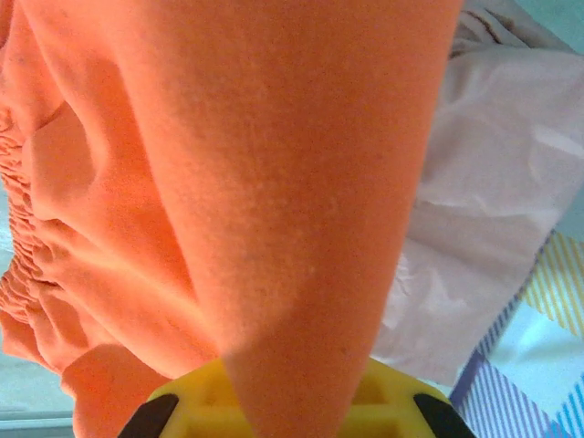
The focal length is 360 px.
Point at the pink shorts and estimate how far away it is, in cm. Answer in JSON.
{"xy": [484, 201], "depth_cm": 25.3}
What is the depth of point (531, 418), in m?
0.386
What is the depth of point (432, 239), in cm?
25.5
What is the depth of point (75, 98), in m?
0.125
